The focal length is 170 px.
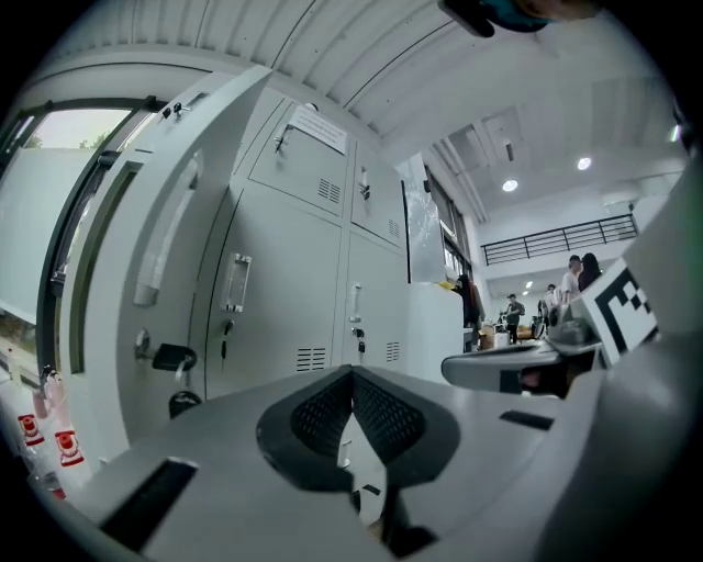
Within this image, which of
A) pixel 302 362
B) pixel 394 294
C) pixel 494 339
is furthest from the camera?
pixel 494 339

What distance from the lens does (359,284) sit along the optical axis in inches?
18.11

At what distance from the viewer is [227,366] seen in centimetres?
23.8

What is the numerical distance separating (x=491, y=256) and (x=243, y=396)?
271.57 inches

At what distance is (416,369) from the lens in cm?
55.7

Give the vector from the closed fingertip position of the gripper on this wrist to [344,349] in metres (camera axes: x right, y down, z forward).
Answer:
(-0.020, 0.113, 0.290)

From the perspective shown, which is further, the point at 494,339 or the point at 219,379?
the point at 494,339

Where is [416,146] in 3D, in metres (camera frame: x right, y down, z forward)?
(0.623, -1.262, 1.202)

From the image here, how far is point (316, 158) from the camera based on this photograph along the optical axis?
16.64 inches

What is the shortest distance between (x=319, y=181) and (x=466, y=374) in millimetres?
508

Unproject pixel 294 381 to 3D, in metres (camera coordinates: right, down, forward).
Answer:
(-0.032, 0.058, 0.086)

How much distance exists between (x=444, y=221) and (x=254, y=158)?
429.5cm

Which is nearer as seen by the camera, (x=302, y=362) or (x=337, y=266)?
(x=302, y=362)

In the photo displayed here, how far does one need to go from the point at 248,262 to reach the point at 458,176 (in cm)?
542.0

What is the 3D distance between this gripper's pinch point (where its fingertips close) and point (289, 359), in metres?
0.26

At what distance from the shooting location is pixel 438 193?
371.4 centimetres

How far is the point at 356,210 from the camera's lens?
0.49 meters

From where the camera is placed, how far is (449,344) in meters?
0.71

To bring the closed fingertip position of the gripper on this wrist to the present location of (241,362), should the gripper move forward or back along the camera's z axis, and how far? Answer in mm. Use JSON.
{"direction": "forward", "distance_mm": 144}

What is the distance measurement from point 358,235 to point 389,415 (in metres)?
0.47

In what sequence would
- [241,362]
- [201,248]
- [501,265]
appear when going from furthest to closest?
[501,265]
[241,362]
[201,248]

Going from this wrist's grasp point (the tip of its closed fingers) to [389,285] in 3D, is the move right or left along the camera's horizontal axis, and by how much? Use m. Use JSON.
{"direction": "right", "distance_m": 0.127}

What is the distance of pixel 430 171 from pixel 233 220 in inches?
191.37

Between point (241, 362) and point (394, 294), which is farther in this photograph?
point (394, 294)

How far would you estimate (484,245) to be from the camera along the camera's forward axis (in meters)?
4.82

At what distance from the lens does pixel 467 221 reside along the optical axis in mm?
4756

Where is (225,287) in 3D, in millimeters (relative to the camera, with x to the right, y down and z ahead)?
(-221, 6, 258)
